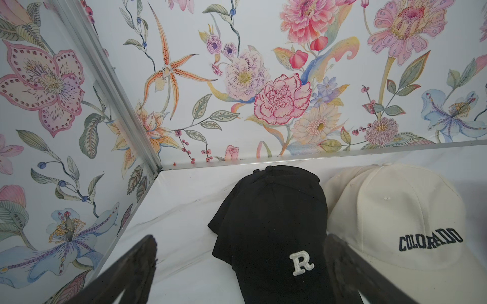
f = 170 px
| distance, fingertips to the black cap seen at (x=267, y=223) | 156 millimeters. |
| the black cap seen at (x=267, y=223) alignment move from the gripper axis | 37 millimeters right, then 108 millimeters down. |
